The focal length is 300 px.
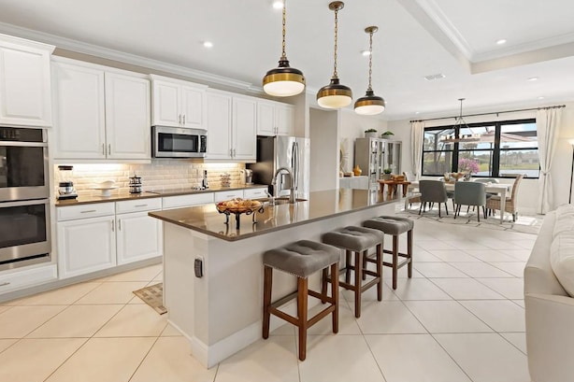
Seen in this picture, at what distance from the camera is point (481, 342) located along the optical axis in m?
2.23

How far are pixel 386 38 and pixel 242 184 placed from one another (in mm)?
3146

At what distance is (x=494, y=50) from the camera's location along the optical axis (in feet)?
14.4

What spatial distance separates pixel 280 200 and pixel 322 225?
51 centimetres

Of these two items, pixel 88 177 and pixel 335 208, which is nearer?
pixel 335 208

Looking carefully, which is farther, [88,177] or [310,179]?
[310,179]

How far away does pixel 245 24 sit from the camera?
3135 millimetres

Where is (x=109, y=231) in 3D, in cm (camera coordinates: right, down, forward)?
(-194, 44, 331)

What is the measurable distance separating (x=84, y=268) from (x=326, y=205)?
8.52 ft

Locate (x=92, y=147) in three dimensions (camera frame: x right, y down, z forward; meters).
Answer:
(-2.21, -0.50, 3.43)

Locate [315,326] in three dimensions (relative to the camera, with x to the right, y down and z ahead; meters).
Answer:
(0.22, 1.07, 2.42)

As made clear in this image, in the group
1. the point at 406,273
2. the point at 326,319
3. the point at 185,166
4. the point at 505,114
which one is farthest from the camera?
the point at 505,114

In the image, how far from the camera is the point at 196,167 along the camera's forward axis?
15.9 ft

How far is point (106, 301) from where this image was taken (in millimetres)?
2791

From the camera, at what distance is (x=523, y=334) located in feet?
7.64

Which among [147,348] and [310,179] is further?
[310,179]

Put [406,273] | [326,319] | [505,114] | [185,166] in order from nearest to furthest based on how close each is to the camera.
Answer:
[326,319]
[406,273]
[185,166]
[505,114]

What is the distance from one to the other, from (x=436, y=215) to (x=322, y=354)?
20.9 ft

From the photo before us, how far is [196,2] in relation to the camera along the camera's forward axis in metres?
2.71

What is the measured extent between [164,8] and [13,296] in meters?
3.02

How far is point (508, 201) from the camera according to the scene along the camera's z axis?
659cm

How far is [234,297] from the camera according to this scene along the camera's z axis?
207 cm

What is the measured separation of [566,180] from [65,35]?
32.1 ft
